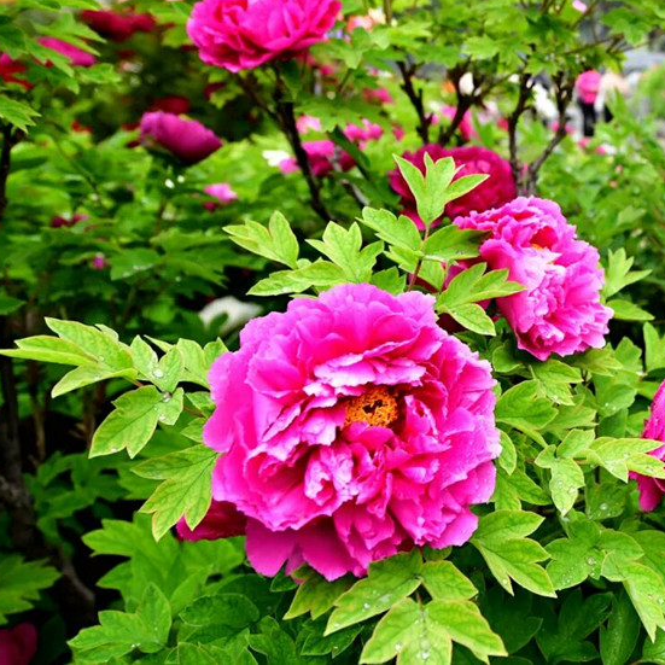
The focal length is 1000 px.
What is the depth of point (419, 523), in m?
0.59
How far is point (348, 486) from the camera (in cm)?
57.8
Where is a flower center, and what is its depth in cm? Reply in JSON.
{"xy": [374, 407], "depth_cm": 61.2}
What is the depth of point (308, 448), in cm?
58.6
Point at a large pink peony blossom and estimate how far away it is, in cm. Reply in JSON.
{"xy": [351, 431], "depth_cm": 58.8}
